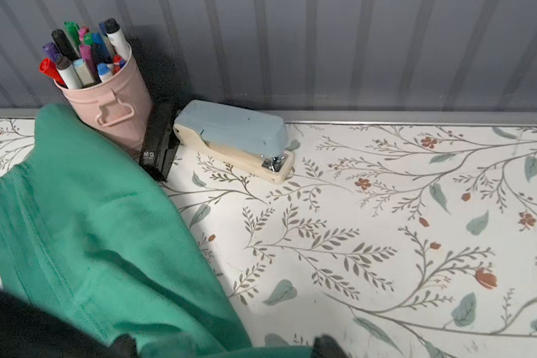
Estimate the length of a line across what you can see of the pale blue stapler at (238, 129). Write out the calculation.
Actual size ≈ 6.7 cm
Edges: (227, 162), (246, 109)
Apparent size = √((246 - 227)² + (162 - 109)²) = 56 px
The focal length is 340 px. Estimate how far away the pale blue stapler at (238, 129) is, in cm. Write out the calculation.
Distance = focal length × actual size / apparent size = 340 × 6.7 / 56 = 40.7 cm
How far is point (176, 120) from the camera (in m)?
0.432
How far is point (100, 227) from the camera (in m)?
0.365
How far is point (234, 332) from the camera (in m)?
0.289
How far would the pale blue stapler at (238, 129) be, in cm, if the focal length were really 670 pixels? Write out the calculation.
Distance = focal length × actual size / apparent size = 670 × 6.7 / 56 = 80.2 cm
